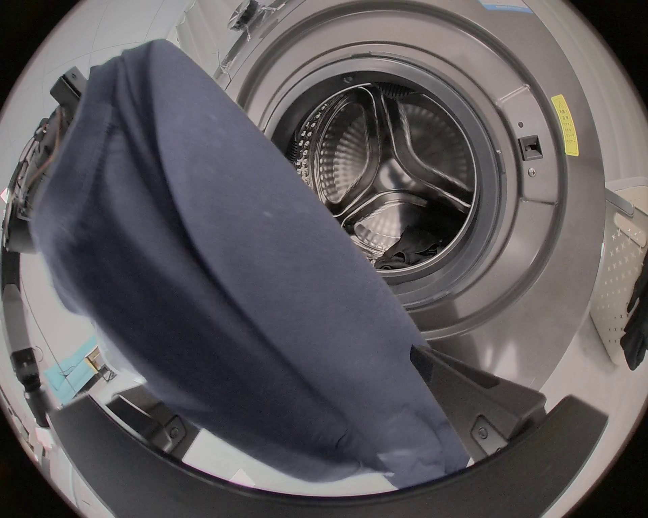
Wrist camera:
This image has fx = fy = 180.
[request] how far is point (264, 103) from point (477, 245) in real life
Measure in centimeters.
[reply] about 31.4 cm
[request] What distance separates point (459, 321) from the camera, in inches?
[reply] about 7.5 in
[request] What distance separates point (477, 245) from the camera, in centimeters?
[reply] about 14.3 cm
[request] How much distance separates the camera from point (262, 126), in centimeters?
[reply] about 20.4 cm
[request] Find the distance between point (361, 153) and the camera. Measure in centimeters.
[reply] about 42.0 cm
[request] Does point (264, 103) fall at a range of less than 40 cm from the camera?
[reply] yes
